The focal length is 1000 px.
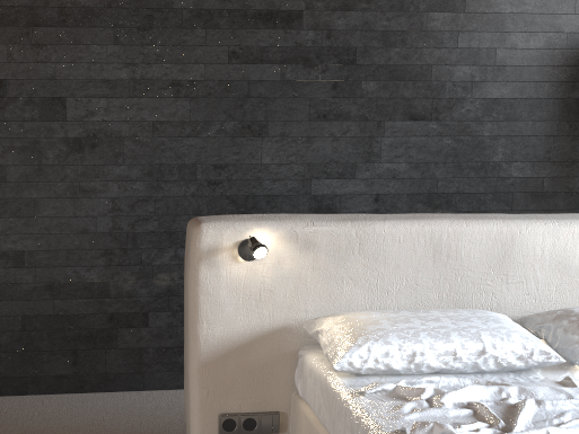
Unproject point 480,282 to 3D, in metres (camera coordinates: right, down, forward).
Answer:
(0.75, 0.26, 4.05)

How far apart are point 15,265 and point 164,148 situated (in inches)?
38.5

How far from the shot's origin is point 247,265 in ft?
12.6

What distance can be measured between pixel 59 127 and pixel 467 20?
221 centimetres

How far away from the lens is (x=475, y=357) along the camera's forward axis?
3564 mm

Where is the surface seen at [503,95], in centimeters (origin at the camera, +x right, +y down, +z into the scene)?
(113, -64, 556)

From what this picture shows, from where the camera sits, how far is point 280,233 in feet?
12.7

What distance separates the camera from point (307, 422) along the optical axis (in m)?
3.67

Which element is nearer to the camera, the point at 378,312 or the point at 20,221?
the point at 378,312

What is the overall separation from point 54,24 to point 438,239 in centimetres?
224

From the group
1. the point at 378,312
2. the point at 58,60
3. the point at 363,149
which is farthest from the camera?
the point at 363,149

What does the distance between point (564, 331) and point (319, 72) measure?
6.78 ft

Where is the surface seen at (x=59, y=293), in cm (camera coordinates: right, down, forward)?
(-120, 40, 511)

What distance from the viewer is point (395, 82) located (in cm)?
541

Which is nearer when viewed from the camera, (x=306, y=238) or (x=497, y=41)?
(x=306, y=238)

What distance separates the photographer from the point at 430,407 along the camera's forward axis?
3189mm

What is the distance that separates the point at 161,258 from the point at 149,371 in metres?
0.62

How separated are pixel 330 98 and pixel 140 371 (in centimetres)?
176

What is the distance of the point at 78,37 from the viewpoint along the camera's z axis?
4.97 m

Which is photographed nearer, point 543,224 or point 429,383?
point 429,383

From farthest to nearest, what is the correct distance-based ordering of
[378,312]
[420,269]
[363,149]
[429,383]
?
[363,149] → [420,269] → [378,312] → [429,383]

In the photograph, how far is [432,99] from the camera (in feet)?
18.0

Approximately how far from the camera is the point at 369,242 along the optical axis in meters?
3.93
